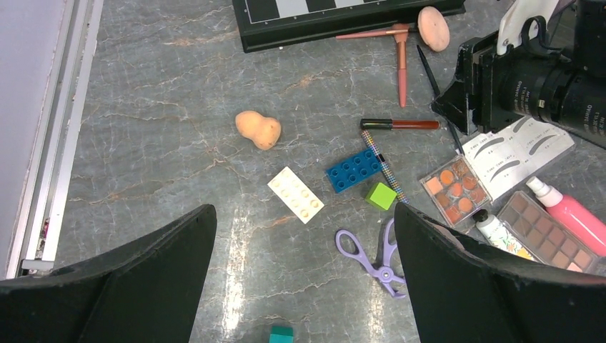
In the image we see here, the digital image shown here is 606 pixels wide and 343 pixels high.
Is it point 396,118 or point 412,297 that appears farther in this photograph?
point 396,118

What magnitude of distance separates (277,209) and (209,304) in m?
0.13

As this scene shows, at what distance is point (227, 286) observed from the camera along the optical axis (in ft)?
1.16

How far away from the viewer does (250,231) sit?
0.36 meters

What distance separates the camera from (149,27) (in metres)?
0.39

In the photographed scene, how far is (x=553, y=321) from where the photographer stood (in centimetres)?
5.5

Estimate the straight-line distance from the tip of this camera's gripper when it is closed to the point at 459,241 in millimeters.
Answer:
73

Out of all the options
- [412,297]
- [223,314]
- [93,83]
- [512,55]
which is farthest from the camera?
[93,83]

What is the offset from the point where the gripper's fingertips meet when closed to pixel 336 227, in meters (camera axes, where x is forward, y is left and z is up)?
(0.224, -0.037, -0.048)

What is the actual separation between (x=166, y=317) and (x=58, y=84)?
0.44 metres

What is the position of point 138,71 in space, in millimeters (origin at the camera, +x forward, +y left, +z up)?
(383, 212, 127)

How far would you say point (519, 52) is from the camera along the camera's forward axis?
28.0 centimetres

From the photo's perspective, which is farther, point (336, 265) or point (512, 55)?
point (336, 265)

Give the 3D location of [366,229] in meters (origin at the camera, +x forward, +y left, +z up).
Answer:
(0.376, -0.071, -0.070)

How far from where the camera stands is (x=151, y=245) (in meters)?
0.09

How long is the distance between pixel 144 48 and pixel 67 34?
0.12 metres

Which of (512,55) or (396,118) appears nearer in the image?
(512,55)

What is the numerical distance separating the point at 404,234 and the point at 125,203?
0.34 m

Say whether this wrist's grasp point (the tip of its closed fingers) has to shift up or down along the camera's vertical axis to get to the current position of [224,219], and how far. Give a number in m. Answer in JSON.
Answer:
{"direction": "down", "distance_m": 0.037}

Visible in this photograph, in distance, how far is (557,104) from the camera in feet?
0.82

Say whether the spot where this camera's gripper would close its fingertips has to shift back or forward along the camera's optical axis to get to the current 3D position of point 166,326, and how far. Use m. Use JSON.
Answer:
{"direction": "back", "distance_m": 0.054}

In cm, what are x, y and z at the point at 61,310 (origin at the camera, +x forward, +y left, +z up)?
(5.5, 4.4, -2.5)

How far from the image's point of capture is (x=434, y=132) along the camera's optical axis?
1.317 feet

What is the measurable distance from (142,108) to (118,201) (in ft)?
0.38

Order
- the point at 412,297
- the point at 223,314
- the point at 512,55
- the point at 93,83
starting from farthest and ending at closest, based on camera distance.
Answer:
the point at 93,83
the point at 223,314
the point at 512,55
the point at 412,297

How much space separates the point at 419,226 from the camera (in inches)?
4.55

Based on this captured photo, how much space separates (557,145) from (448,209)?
7.21 inches
